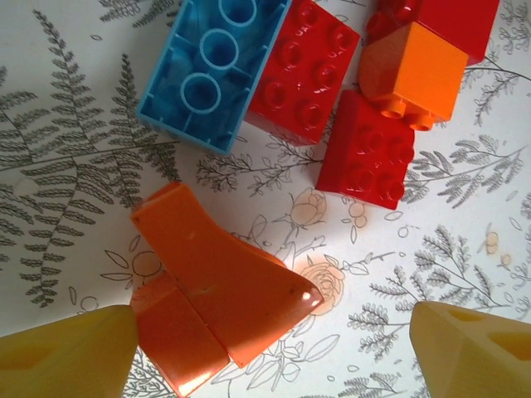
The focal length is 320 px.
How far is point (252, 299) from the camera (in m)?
0.108
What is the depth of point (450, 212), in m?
0.179
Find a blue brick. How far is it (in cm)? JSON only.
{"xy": [196, 99], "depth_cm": 10.8}
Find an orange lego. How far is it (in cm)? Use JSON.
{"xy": [411, 70], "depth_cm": 12.2}
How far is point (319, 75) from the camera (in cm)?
12.0
